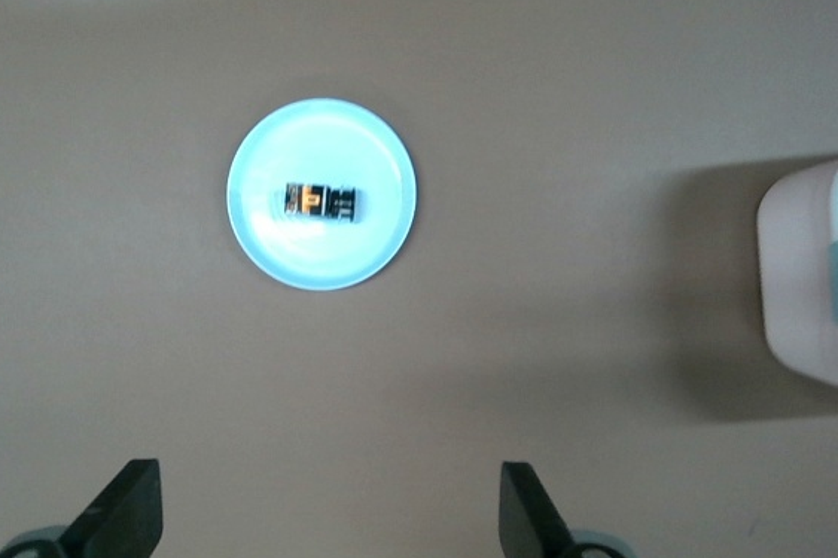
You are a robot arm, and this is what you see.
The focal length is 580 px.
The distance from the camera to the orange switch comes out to 54.5 centimetres.
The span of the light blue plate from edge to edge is 18.8 centimetres.
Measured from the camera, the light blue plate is 57.8 centimetres away.
